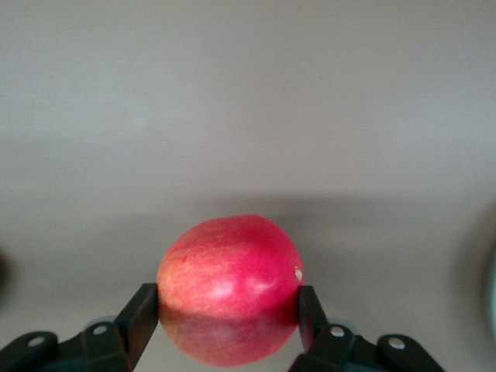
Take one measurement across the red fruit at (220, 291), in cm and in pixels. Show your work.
True size ≈ 6.6 cm
Opposite edges: (159, 296), (298, 286)
Size in the image = √((298 − 159)² + (296 − 286)²) = 139 px
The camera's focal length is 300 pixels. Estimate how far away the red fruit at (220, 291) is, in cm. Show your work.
Distance = focal length × true size / size in the image = 300 × 6.6 / 139 = 14.2 cm
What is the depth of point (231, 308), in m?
0.127
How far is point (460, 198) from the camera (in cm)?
29.0
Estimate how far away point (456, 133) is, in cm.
28.4
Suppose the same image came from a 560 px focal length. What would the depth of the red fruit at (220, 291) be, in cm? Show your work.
Distance = focal length × true size / size in the image = 560 × 6.6 / 139 = 26.6 cm
